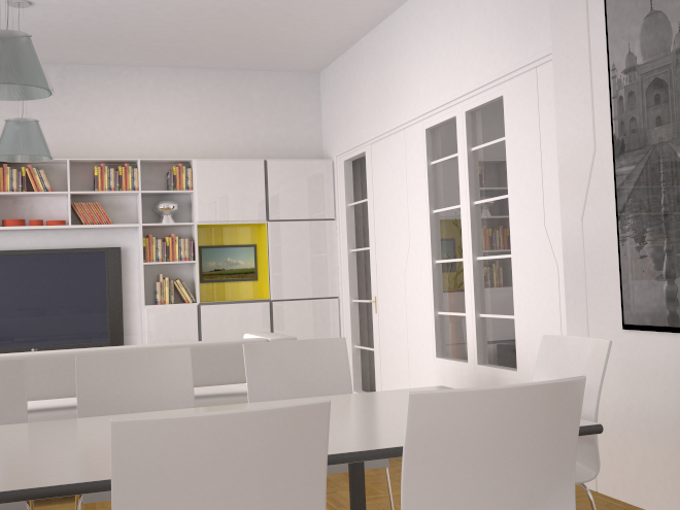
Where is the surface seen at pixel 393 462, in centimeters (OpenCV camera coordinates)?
(34, 134, 592)

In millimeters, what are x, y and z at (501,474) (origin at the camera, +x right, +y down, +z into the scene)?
(392, 532, 2212)

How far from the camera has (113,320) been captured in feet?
30.4

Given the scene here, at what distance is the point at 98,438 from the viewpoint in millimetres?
2958

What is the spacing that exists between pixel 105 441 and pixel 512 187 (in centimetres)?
373

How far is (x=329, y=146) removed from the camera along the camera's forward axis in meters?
9.93

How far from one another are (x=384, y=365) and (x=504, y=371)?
240 cm

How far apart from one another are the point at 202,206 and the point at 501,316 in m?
4.08

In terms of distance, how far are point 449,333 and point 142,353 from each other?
11.8 feet

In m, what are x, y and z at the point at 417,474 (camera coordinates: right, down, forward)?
(0.18, 0.52, 2.17)

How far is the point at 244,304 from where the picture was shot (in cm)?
944

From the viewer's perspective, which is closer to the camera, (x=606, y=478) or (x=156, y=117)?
(x=606, y=478)

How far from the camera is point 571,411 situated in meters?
2.25

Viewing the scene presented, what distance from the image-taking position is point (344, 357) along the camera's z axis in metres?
4.17

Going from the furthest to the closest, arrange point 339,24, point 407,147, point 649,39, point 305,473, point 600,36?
point 339,24, point 407,147, point 600,36, point 649,39, point 305,473

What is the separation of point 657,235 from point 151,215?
6286 millimetres

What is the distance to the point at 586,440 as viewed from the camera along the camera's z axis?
324 cm

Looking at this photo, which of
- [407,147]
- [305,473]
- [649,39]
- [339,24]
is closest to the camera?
[305,473]

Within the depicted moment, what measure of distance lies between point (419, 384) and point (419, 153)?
193 cm

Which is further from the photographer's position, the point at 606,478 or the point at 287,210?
the point at 287,210

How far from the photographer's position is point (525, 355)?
5.87 metres

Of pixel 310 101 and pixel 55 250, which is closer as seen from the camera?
pixel 55 250

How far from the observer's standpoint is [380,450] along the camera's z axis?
8.28 ft
